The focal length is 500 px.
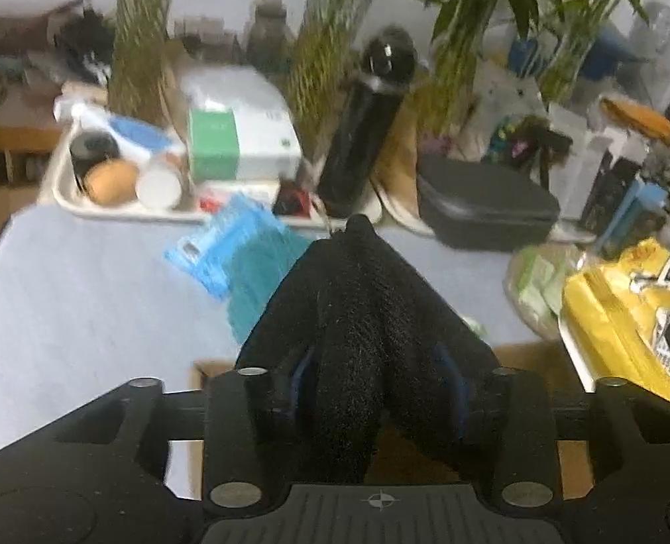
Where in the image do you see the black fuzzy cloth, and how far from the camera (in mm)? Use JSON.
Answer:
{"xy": [365, 318], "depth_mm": 123}

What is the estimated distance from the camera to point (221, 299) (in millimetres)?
490

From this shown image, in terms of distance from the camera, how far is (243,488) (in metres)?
0.065

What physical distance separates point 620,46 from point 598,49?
0.093 metres

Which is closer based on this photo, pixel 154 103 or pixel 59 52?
pixel 154 103

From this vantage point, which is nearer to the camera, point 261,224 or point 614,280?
point 614,280

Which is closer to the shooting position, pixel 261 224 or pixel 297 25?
pixel 261 224

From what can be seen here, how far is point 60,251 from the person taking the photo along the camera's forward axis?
0.468m

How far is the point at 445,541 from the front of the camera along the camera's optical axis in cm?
5.3

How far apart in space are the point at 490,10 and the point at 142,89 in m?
0.533

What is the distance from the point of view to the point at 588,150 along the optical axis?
0.713 meters

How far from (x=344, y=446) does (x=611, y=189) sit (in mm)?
798

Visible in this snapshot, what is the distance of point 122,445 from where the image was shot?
74mm

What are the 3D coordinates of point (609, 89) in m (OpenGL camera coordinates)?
(0.628, 0.414, -0.946)

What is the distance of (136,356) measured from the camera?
0.413m

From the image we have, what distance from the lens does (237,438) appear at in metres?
0.077

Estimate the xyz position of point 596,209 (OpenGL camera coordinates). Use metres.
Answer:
(0.452, 0.103, -0.763)

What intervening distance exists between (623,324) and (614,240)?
0.656 metres
